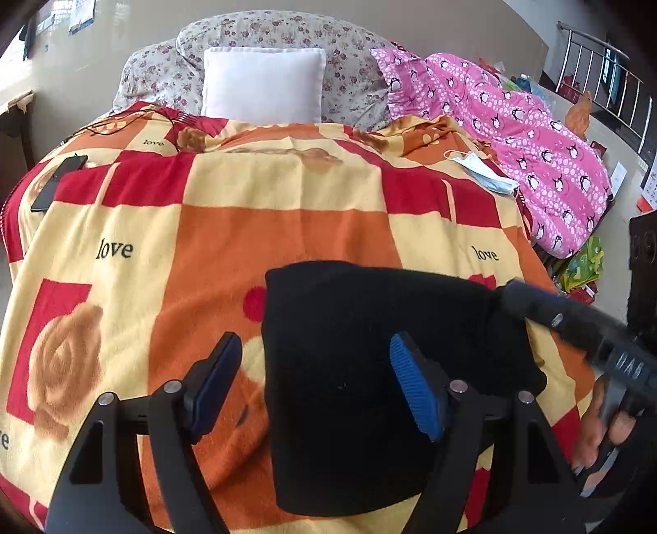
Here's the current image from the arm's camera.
1. Need depth of the spot at (x=476, y=119) from the camera. A rough figure will do. Tell me briefly.
Around 77 centimetres.
2. Find the distance between the spot at (x=366, y=69) and the camera. A rough figure will do. Answer in a sentence.
It's about 71 centimetres away.
3. Is distance camera to the spot at (x=322, y=114) smaller than 30 centimetres?
no
4. Tell me how far into the scene the spot at (x=432, y=206) sits, measured from the camera. A rough figure will do. Answer in a sentence.
The depth is 31 centimetres.
5. Estimate how far from the lens the spot at (x=317, y=177) is. A rough figure will do. Answer in a sentence.
It's roughly 29 centimetres from the lens.
6. What's the z-distance of the spot at (x=246, y=131) from the camera? A rough figure will do. Answer in a sentence.
It's 56 centimetres away.
